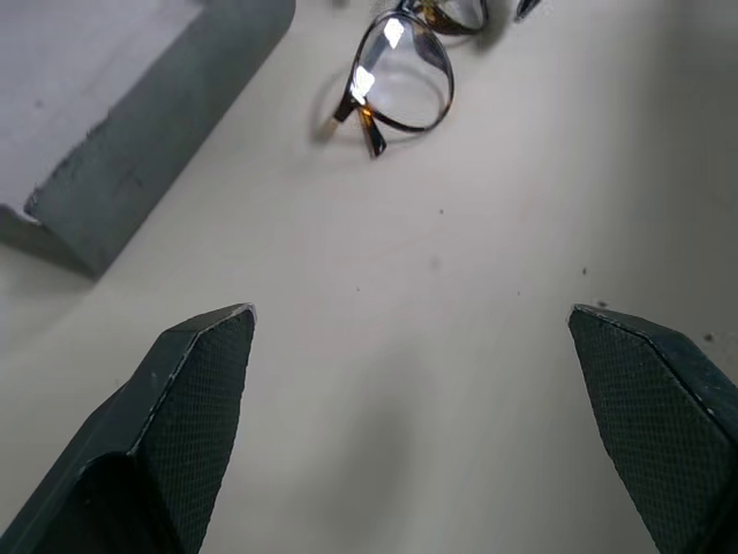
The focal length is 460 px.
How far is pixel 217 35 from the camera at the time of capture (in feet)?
0.583

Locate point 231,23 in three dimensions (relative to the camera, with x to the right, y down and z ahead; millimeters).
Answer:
(-56, -104, 183)

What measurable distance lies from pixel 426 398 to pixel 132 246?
12.2 centimetres

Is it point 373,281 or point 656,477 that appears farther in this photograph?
point 373,281

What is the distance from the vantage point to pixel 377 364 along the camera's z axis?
149 millimetres

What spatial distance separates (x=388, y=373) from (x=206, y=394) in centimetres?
8.1

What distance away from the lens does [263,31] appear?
20.6 cm

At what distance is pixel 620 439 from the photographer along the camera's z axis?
0.266ft

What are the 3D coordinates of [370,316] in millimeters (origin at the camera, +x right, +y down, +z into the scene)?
(1, 13, 157)

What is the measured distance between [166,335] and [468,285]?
113 mm

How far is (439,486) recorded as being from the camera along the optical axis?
0.431ft

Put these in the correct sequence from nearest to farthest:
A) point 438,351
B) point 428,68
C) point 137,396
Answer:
point 137,396
point 438,351
point 428,68

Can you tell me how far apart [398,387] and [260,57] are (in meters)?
0.165

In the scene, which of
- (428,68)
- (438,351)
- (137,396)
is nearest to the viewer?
(137,396)

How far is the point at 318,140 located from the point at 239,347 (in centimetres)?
12.6

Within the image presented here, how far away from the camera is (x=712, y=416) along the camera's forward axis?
60 millimetres

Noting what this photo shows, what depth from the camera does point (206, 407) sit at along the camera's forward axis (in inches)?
2.92

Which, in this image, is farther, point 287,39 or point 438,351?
point 287,39

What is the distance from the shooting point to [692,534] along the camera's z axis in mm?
63

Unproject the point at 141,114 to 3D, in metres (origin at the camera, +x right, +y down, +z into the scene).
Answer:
(-0.079, -0.057, 0.157)

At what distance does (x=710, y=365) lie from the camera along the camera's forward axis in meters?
0.068
